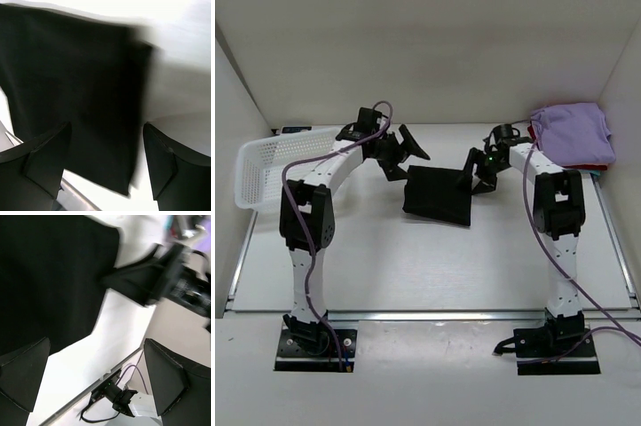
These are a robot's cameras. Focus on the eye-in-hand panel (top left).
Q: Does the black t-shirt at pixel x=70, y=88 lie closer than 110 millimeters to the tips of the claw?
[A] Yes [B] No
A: A
